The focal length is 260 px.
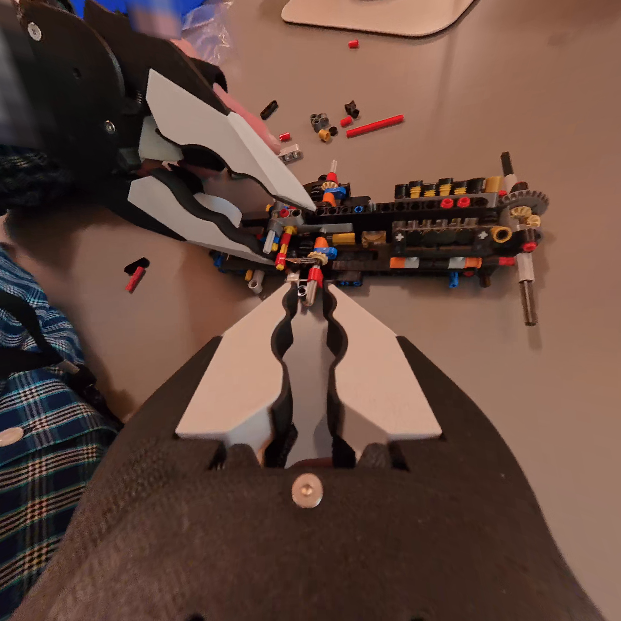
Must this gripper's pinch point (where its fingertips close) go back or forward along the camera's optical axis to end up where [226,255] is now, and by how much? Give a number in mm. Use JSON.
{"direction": "forward", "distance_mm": 45}

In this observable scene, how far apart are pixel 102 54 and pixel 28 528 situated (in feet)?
0.743

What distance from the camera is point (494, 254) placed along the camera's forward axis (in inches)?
5.52

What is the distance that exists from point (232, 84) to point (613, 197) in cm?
37.1

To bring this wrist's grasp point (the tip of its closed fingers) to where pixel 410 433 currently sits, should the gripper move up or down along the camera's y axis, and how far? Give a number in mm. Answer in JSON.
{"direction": "down", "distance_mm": 45}

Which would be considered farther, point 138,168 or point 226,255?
point 226,255

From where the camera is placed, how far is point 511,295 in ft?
0.493

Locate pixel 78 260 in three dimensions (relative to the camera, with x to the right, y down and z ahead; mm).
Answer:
(-237, -51, 267)

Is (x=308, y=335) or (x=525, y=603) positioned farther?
(x=308, y=335)

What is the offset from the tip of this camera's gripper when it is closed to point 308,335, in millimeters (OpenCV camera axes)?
(-2, 32, 22)

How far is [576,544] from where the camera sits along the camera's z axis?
109 mm

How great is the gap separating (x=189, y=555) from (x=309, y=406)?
0.120 m

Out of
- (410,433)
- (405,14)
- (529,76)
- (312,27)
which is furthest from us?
(312,27)

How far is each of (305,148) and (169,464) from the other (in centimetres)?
25.9

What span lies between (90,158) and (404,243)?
18.4 cm

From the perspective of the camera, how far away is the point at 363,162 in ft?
0.704

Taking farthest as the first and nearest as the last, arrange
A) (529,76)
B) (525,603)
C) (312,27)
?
(312,27)
(529,76)
(525,603)

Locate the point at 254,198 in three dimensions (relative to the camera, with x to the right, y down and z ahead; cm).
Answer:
(-5.0, -10.0, 23.3)

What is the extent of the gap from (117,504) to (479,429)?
0.081m

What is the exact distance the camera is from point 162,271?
0.231m

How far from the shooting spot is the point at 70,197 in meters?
0.314

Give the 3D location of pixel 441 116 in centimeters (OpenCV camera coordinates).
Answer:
(10.5, -15.6, 21.0)

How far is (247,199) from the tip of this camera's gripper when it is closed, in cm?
13.3

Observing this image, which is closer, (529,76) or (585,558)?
(585,558)

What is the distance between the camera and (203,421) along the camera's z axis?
6.5 cm

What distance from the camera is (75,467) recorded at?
0.474ft

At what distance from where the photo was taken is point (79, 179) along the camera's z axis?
0.156m
